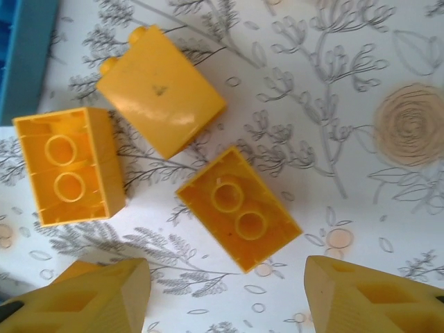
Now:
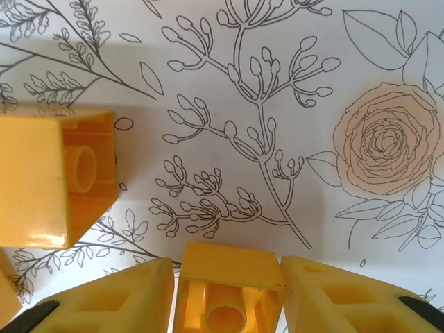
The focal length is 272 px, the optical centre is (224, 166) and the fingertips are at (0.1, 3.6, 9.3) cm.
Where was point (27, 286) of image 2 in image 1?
[129, 193]
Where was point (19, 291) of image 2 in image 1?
[122, 195]
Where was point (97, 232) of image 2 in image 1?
[192, 159]
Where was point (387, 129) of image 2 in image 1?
[414, 116]
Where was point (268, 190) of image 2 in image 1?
[323, 147]
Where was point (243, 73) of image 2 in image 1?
[321, 60]
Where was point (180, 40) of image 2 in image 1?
[284, 32]
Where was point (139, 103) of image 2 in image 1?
[246, 69]
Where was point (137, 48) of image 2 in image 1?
[254, 32]
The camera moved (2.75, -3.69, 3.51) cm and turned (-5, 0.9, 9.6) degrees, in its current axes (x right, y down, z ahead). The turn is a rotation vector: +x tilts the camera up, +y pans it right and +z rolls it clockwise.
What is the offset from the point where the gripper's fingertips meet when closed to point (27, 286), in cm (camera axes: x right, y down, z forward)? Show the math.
Same point in image 1: (129, 193)
Lens distortion: small
Without the rotation = (129, 193) rotated by (5, -0.9, -9.6) degrees = (129, 185)
Parallax in x = 129 - 27 = 102 px
Pixels from centre = 129 - 224 = -95 px
Depth = (focal length * move right - pixels from centre * move ahead) / parallax = (272 * 2.75 - (-95) * 3.51) / 102 = (748 - (-333.45)) / 102 = 1081.45 / 102 = 10.6 cm
Right of the camera: about -7.8 cm
Down from the camera: about 4.8 cm
Offset = (right, down, depth) - fingertips = (-7.8, 4.8, 10.6) - (0.1, 3.6, 9.3) = (-7.9, 1.2, 1.3) cm
Between the fingers? no
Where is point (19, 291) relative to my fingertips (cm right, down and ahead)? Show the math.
Same point in image 1: (122, 195)
Lens distortion: small
Without the rotation = (122, 195) rotated by (5, -0.9, -9.6) degrees = (122, 188)
Parallax in x = 122 - 19 = 103 px
Pixels from centre = 122 - 224 = -102 px
Depth = (focal length * move right - pixels from centre * move ahead) / parallax = (272 * 2.75 - (-102) * 3.51) / 103 = (748 - (-358.02)) / 103 = 1106.02 / 103 = 10.7 cm
Right of the camera: about -8.2 cm
Down from the camera: about 5.0 cm
Offset = (right, down, depth) - fingertips = (-8.2, 5.0, 10.7) - (0.1, 3.6, 9.3) = (-8.3, 1.4, 1.4) cm
Between the fingers? no
